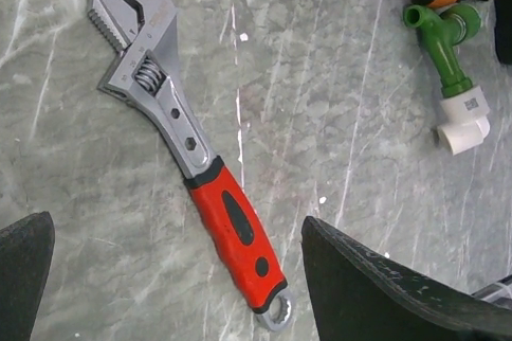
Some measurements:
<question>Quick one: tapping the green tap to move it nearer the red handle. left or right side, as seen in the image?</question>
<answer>right</answer>
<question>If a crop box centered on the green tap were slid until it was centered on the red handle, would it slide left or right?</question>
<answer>left</answer>
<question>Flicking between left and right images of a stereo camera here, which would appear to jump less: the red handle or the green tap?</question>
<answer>the green tap</answer>
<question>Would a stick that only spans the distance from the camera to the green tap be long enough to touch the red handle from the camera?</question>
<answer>yes</answer>
